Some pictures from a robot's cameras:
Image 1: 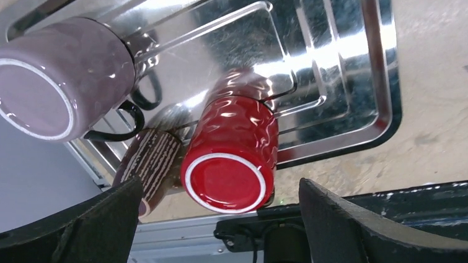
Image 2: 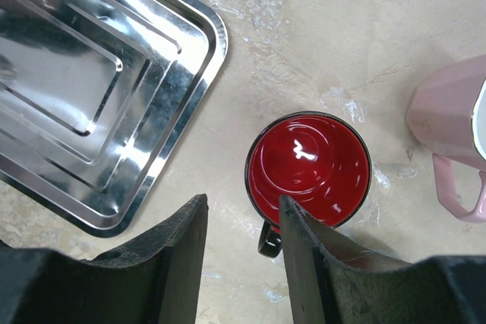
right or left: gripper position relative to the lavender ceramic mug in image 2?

left

